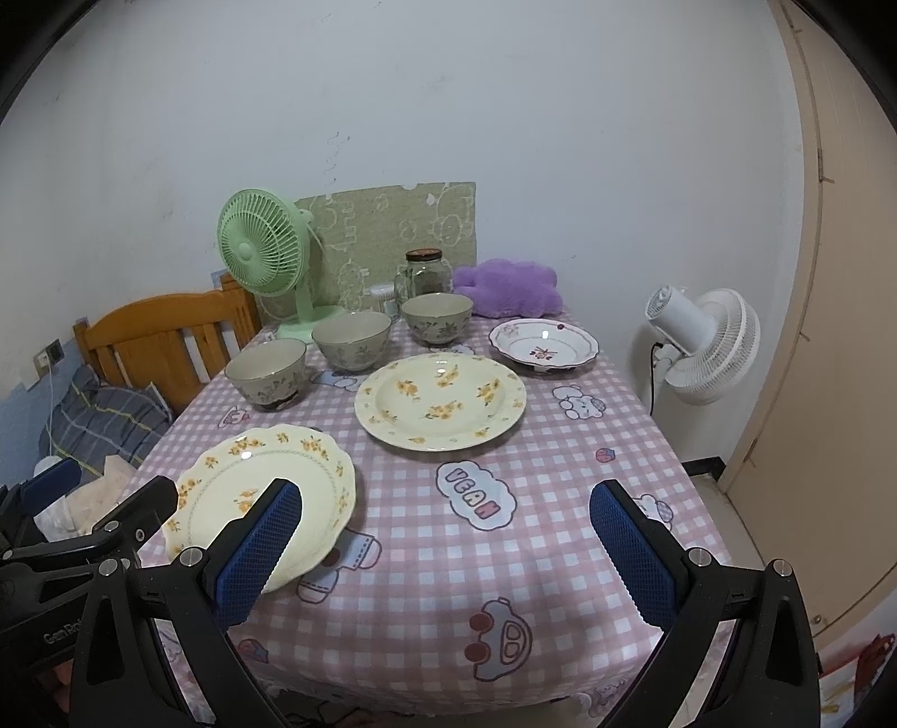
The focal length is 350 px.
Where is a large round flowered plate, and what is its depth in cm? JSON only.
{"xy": [431, 402], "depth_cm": 44.6}
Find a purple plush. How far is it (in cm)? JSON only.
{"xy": [503, 289], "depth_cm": 66.4}
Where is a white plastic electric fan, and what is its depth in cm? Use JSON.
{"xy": [711, 335], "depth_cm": 57.6}
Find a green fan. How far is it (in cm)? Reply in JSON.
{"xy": [263, 231], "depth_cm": 47.7}
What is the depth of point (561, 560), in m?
0.250
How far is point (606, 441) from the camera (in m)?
0.369
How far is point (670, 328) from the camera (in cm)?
61.0
